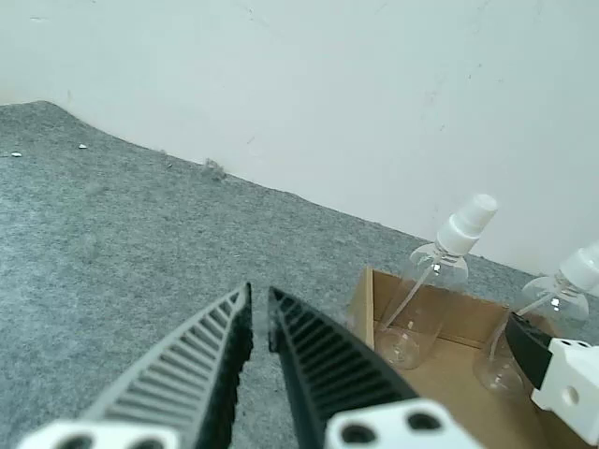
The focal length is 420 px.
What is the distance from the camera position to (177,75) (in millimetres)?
510

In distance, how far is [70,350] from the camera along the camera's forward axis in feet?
0.982

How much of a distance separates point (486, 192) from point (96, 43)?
0.494 metres

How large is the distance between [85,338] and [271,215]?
237mm

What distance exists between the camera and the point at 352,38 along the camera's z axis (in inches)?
16.55

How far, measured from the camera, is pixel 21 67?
1.893ft

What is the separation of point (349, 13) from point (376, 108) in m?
0.095

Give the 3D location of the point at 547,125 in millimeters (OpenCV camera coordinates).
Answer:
(238, -100, 404)

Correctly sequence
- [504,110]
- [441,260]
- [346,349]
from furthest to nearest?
1. [504,110]
2. [441,260]
3. [346,349]

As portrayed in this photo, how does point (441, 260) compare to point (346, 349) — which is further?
point (441, 260)

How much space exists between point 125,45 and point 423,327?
464mm

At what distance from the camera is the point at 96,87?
0.554 m

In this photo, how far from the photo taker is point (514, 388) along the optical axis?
1.081 ft

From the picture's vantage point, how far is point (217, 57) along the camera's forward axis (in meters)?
0.480

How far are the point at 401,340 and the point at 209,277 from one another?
0.177 metres

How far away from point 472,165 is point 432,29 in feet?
0.467

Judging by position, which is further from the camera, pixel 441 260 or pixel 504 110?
pixel 504 110

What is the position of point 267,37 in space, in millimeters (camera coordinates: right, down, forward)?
(-31, -204, 449)

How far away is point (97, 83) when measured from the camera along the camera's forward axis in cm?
55.0

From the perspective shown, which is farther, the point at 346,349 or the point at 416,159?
the point at 416,159

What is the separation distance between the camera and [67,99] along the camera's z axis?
58.0cm

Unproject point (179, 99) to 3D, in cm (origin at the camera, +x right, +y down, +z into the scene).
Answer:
(-14.5, -16.2, 52.5)

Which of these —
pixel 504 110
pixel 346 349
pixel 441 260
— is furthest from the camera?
pixel 504 110
